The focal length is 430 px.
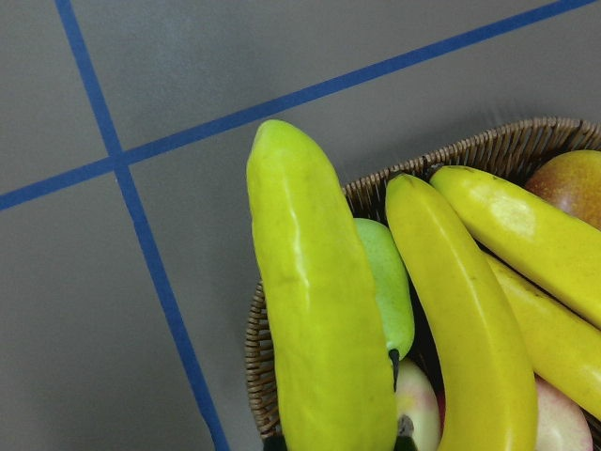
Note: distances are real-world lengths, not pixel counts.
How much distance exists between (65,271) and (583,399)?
0.315 meters

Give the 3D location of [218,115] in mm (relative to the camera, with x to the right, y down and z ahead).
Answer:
(-58, -77, 305)

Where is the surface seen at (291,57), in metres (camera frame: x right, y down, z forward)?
(-0.007, -0.120, 0.312)

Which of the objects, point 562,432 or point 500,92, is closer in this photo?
point 562,432

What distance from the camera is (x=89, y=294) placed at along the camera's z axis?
29.1 cm

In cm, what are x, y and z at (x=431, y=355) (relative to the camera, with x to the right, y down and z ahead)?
(7.5, 7.6, 24.9)

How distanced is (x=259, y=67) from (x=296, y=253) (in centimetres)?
20.7

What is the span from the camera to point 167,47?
1.006ft

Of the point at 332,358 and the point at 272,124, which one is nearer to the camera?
the point at 332,358

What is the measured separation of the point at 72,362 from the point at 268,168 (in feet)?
0.716

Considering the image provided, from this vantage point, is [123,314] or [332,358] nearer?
[332,358]

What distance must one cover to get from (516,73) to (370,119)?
117 mm

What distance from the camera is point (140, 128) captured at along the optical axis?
30.1cm

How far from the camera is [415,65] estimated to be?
31.7 centimetres

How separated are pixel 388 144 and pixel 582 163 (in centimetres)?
12.1

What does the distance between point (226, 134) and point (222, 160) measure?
0.72 inches

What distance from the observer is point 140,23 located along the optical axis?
307 mm

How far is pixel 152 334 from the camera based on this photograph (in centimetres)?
29.1

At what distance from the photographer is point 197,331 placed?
293mm

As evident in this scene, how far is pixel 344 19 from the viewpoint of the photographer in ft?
1.038

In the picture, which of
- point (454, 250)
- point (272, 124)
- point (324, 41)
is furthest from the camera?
point (324, 41)

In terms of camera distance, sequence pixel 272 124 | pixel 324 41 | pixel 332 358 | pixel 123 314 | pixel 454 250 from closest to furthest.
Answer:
1. pixel 332 358
2. pixel 272 124
3. pixel 454 250
4. pixel 123 314
5. pixel 324 41

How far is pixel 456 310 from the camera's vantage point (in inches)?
8.15
